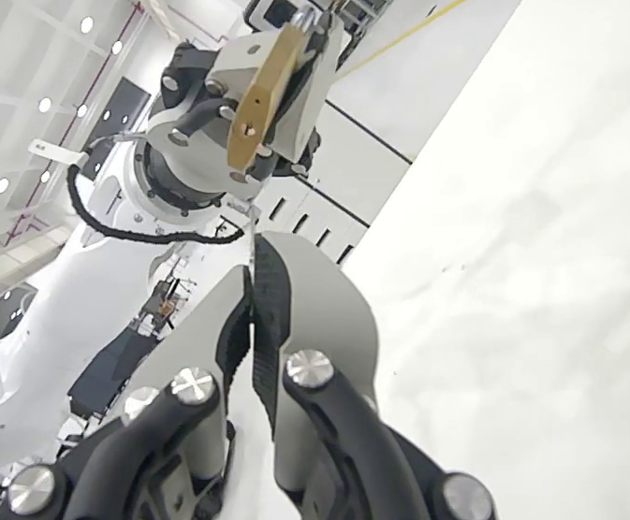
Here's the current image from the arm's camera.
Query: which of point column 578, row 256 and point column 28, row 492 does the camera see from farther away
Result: Point column 578, row 256 lies farther out.
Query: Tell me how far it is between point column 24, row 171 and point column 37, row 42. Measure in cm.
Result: The distance is about 181.3 centimetres.
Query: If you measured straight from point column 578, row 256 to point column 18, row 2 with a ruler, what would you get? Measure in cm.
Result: Just about 558.8 centimetres.
